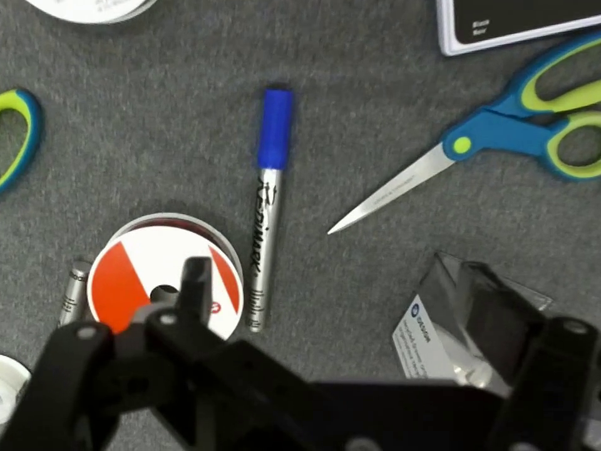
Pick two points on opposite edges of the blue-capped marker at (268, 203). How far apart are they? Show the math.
Physical size ≈ 16.1 cm
Edges: (257, 331), (278, 89)
Size in the image = √((278 - 257)² + (331 - 89)²) = 243 px
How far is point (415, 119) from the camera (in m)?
0.27
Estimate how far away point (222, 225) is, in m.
0.30
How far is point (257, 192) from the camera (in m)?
0.28
